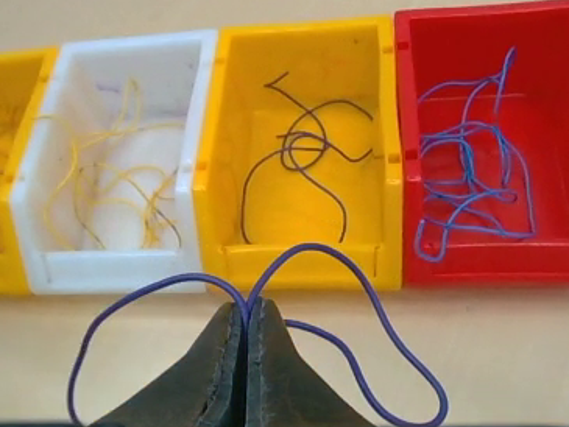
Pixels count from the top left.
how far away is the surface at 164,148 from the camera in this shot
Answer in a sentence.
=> Along the camera's viewing axis, the surface at 164,148 is 18.9 in out.
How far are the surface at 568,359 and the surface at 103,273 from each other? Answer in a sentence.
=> distance from the surface at 568,359 to the surface at 103,273 is roughly 11.1 in
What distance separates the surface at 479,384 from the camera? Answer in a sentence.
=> The camera sees the surface at 479,384 at a depth of 13.8 in.
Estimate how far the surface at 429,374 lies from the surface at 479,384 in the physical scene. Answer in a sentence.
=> The 3D distance between the surface at 479,384 and the surface at 429,374 comes to 1.1 in.
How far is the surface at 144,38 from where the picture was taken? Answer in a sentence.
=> From the lens, the surface at 144,38 is about 17.4 in away.
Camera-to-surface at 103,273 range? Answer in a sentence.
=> Relative to the camera, the surface at 103,273 sits at a depth of 15.2 in.
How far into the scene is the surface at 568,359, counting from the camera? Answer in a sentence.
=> The estimated depth of the surface at 568,359 from the camera is 13.8 in.
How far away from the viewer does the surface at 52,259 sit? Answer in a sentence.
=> The surface at 52,259 has a depth from the camera of 15.3 in.
